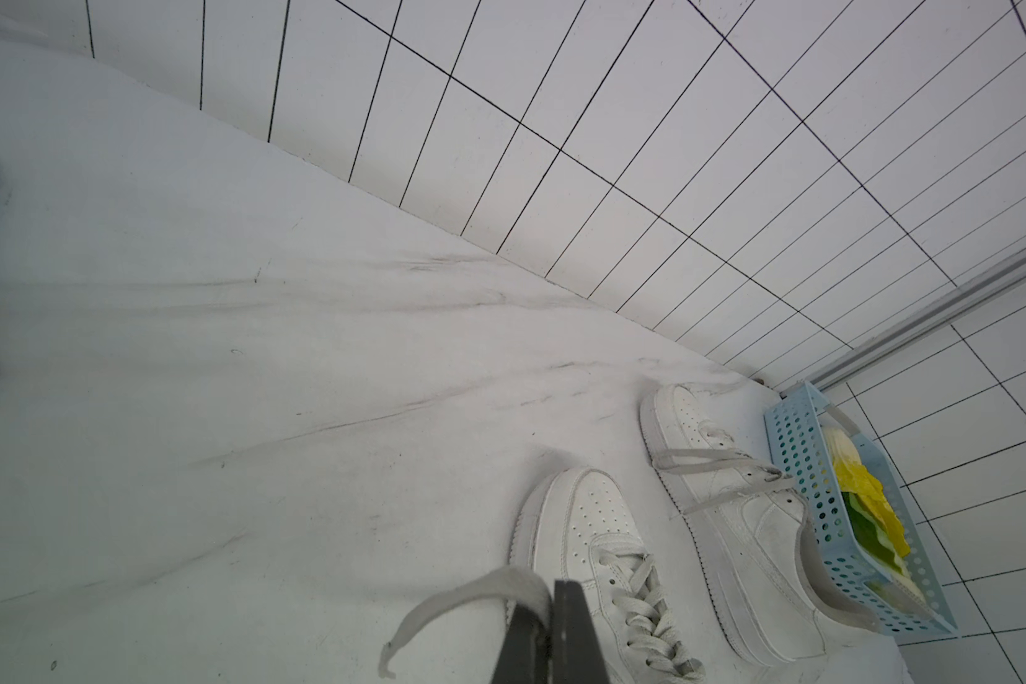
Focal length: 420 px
Let's figure out how wide the shoe located at x=787, y=616 is. Use a full sentence.
The real width of the shoe located at x=787, y=616 is roughly 10.3 cm.

Which one is more in the foreground, the shoe located at x=787, y=616 or the blue basket? Use a full sentence.
In this photo, of the shoe located at x=787, y=616 and the blue basket, the one closer to the camera is the shoe.

